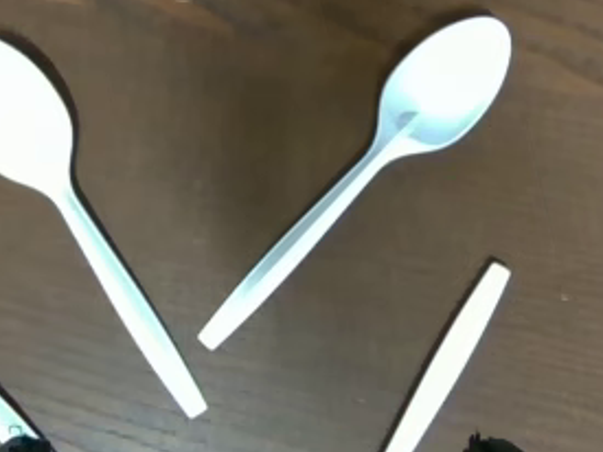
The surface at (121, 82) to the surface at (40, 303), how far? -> 3.7 inches
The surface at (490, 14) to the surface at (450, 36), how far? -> 1.2 inches
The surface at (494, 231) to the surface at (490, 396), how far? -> 2.5 inches
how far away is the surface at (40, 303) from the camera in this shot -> 10.7 inches
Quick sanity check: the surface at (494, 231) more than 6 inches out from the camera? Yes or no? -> yes
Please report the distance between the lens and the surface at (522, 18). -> 11.8 inches
